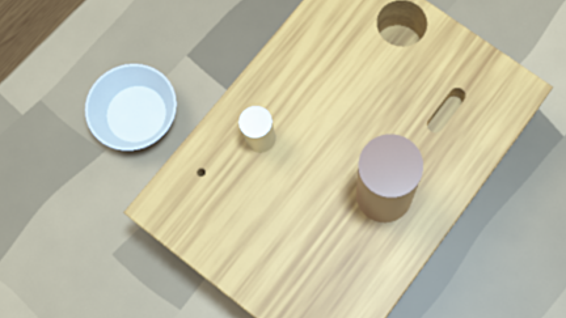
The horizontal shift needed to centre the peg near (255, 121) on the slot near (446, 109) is 10.0 centimetres.
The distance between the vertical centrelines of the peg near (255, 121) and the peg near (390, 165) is 7.2 centimetres.
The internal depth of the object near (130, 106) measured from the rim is 1.4 centimetres.
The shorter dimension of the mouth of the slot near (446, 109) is 0.9 centimetres.
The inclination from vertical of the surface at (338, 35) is 90°.
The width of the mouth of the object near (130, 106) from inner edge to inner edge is 5.0 centimetres.
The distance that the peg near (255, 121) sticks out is 3.0 centimetres.
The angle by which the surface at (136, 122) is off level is 0°.
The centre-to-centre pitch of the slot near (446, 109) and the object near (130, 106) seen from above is 17.8 centimetres.
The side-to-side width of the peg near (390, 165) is 2.9 centimetres.
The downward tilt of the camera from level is 75°.
